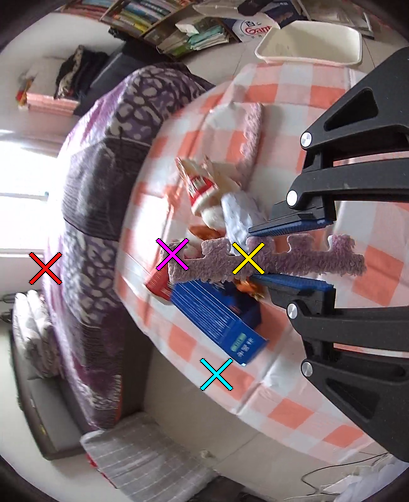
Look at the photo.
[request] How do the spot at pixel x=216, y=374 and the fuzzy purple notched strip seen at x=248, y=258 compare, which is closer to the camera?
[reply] I'd say the fuzzy purple notched strip seen at x=248, y=258.
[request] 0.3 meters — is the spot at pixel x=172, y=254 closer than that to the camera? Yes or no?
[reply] Yes
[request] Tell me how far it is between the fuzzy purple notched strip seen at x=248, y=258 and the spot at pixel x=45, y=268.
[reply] It's about 1.662 meters.
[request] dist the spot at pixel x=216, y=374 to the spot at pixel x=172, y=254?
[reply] Approximately 0.247 meters.
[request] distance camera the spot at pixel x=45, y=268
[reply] Approximately 1.133 meters.
